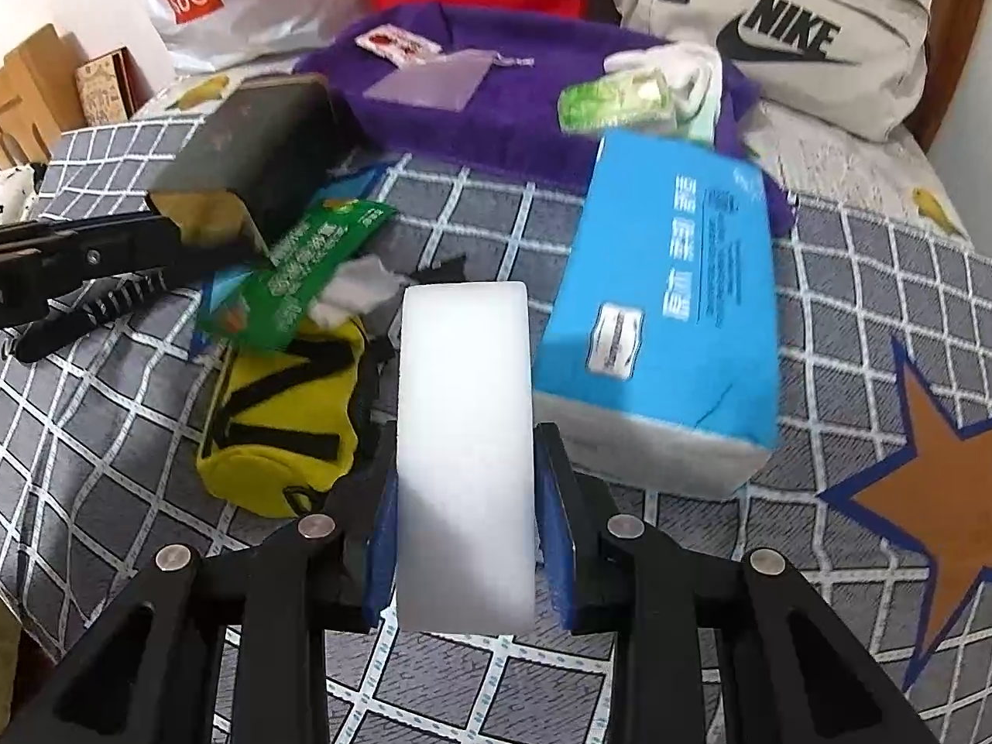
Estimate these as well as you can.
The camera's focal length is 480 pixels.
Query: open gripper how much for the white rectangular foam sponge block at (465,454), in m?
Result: The white rectangular foam sponge block at (465,454): about 0.027m.
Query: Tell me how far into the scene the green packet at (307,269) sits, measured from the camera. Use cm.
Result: It's 22.1cm away.
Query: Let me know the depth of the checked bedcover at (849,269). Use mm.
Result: 223mm, roughly.
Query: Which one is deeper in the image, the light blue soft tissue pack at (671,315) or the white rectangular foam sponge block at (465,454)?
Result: I think the light blue soft tissue pack.
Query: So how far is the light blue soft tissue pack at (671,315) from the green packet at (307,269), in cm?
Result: Somewhere around 16.4cm.
